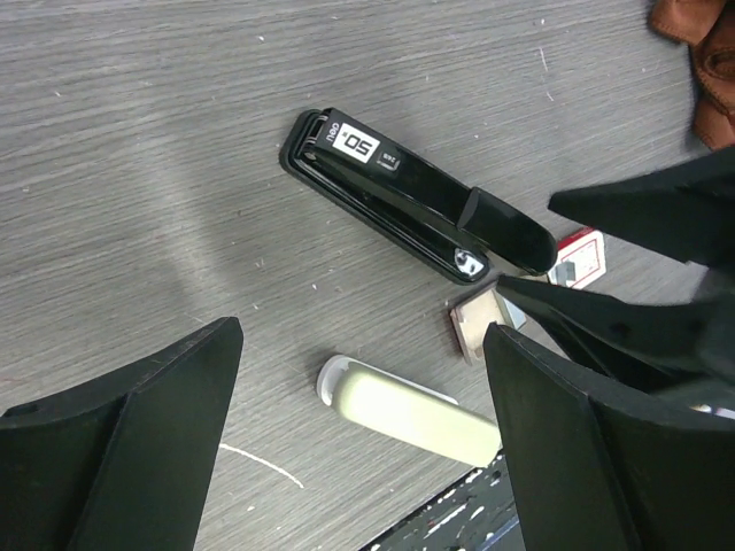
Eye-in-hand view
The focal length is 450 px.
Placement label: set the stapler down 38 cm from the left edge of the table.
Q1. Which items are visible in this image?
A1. A black stapler, a pale green and white object, small boxes, a brown leather-like item and dark gripper fingers are visible.

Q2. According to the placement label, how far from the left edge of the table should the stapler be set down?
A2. 38 cm

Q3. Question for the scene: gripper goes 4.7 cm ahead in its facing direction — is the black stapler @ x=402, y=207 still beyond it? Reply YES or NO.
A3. YES

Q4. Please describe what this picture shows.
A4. A wrist or hand-held camera looks down past dark gripper fingers at a grey wood-grain surface holding a black stapler, a pale green and white stapler-like object, small boxes and a brown item at the upper right corner.

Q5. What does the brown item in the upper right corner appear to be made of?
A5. It appears to be made of leather or a leather-like material.

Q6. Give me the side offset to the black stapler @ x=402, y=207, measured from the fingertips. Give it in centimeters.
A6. 2.0 right

